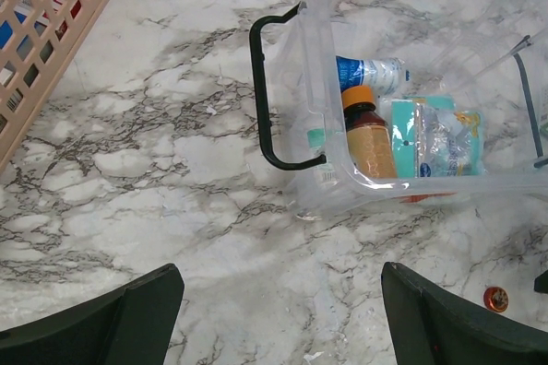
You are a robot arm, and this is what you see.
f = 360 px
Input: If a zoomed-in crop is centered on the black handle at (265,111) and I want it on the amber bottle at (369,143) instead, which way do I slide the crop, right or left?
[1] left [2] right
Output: 2
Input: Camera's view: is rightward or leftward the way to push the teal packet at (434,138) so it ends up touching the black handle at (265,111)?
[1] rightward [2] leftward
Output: 2
